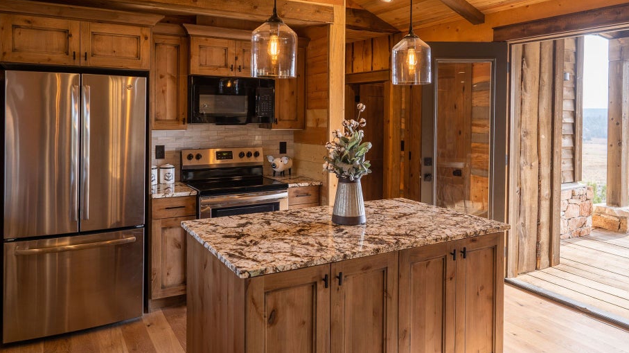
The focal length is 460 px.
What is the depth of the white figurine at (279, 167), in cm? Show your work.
Edge pixels: (267, 160), (292, 160)
Physical span ~ 25.0 cm
Span in the image = 292 - 267 = 25 px
Depth = focal length * physical span / span in the image = 460 * 25.0 / 25 = 460.0 cm
